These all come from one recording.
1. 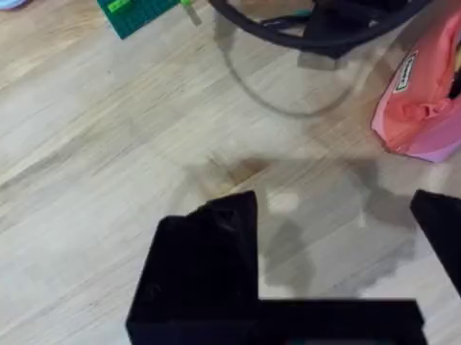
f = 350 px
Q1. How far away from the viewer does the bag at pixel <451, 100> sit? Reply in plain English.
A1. Depth: 25.4 cm.

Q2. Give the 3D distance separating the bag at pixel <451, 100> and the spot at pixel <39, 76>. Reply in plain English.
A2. Around 40.5 cm, point to point.

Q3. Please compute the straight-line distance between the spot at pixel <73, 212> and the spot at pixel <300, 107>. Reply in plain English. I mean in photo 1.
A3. Just about 26.5 cm.

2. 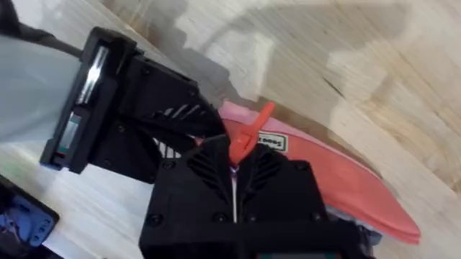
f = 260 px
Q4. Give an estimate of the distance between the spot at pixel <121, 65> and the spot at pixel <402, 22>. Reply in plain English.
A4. About 25.9 cm apart.

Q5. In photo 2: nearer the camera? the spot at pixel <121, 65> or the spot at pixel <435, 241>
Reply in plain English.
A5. That's the spot at pixel <121, 65>.

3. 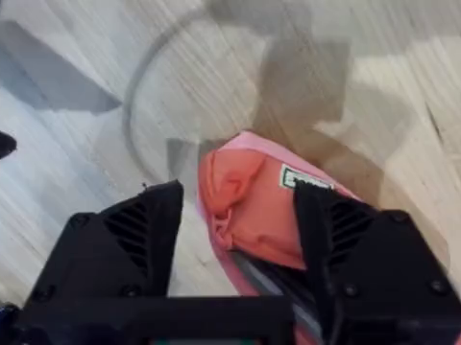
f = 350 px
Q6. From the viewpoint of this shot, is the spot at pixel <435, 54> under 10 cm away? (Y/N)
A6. N

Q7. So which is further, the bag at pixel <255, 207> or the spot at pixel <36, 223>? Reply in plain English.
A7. The spot at pixel <36, 223> lies farther out.

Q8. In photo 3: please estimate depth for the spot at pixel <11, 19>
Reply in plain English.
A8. The camera is 24.2 cm from the spot at pixel <11, 19>.

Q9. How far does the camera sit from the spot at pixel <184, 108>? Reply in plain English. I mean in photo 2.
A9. Roughly 20.0 cm from the viewpoint.

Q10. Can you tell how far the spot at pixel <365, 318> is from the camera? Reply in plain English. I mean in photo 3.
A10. That's 10.2 cm.

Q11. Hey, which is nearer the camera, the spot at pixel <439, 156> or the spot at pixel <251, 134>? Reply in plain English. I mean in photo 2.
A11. Closer: the spot at pixel <251, 134>

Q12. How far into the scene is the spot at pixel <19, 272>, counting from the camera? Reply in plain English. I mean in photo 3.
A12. 33.9 cm or so.

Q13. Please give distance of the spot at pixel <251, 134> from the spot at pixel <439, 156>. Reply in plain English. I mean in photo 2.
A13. Best guess: 23.6 cm.

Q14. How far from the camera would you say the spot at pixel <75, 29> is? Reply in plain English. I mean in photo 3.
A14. Roughly 23.9 cm from the viewpoint.

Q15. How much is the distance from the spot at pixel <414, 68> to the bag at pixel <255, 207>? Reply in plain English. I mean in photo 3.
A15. They're about 14.0 cm apart.

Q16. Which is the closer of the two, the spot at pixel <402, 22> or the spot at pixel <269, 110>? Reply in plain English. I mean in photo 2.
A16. The spot at pixel <269, 110>, it seems.

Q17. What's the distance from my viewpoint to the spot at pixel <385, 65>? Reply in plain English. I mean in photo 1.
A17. Approximately 35.2 cm.

